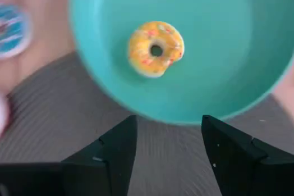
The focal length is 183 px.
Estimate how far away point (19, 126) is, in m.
0.17
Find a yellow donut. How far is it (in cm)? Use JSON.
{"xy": [155, 49], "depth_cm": 15.6}
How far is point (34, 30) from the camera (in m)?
0.17
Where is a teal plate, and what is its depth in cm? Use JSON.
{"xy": [247, 61], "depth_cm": 17.3}
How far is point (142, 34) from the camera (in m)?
0.15
